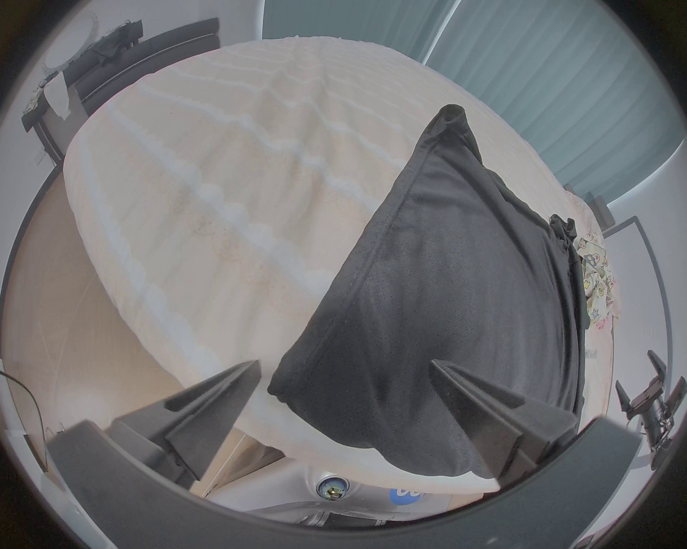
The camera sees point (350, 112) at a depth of 18.6 cm.
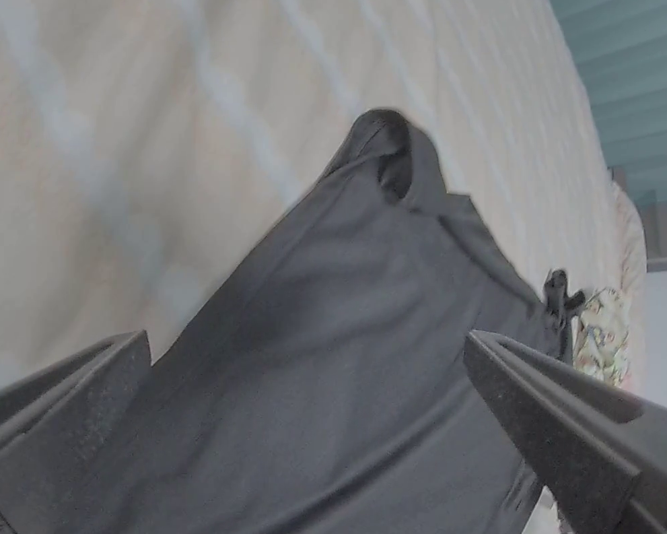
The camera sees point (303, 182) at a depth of 18.4 cm.
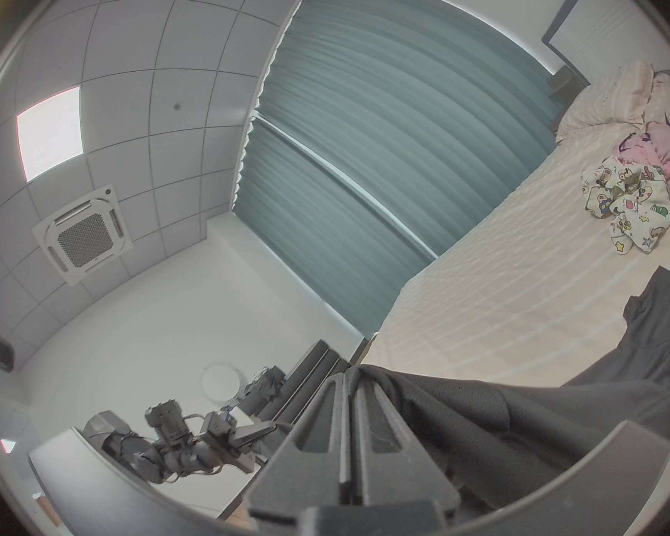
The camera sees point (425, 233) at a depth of 166.4 cm.
